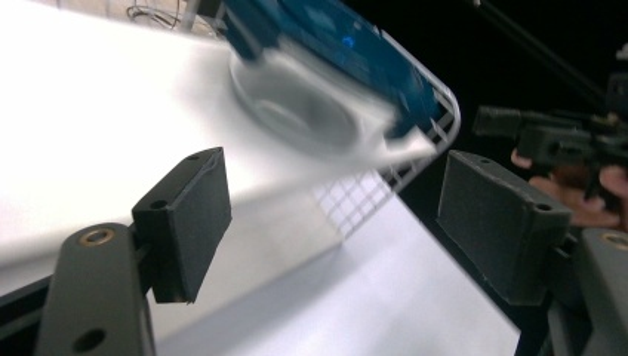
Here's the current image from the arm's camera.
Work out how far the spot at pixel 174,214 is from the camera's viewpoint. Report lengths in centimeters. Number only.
7.2

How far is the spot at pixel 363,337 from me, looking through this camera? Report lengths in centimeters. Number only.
38.8

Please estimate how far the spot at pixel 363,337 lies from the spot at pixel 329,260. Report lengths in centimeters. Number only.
10.4

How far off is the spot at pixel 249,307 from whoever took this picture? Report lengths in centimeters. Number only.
33.6

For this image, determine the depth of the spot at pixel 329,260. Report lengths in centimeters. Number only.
44.2

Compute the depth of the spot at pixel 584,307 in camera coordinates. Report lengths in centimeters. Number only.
6.6

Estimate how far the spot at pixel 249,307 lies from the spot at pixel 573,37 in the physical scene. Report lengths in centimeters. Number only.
131.5

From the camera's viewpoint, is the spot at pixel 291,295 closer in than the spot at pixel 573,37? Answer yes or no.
Yes.

